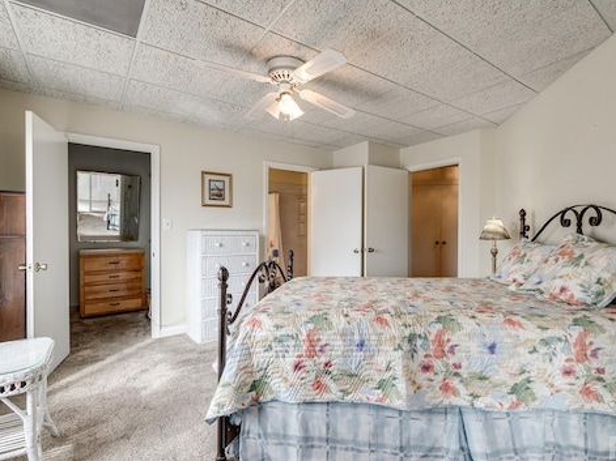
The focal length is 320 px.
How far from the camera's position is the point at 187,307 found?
12.1 ft

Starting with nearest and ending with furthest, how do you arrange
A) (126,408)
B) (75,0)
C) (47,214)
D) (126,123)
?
(75,0), (126,408), (47,214), (126,123)

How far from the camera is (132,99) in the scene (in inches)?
121

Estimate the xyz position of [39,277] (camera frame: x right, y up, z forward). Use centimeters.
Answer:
(-201, -36, 252)

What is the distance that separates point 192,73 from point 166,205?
5.21 ft

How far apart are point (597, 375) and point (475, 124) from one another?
9.29 feet

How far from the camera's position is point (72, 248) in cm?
461

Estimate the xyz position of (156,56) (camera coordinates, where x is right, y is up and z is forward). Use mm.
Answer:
(-1030, 1190, 2262)

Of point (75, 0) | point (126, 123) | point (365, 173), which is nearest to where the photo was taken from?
point (75, 0)

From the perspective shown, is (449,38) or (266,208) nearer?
(449,38)

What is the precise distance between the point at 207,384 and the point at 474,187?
10.9ft

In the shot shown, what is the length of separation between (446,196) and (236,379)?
5.42 meters

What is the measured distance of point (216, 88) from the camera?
8.97ft

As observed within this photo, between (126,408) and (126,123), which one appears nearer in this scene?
(126,408)

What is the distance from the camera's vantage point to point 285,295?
5.91 ft

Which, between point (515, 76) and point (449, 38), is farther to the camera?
point (515, 76)

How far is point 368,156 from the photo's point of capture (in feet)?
13.6

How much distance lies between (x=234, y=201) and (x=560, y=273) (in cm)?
332

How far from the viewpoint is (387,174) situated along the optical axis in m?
4.14

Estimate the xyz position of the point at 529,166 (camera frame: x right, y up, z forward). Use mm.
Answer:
(1996, 575, 2760)

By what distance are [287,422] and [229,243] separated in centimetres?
233

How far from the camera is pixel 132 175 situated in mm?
4902

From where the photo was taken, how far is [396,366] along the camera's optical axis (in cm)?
136
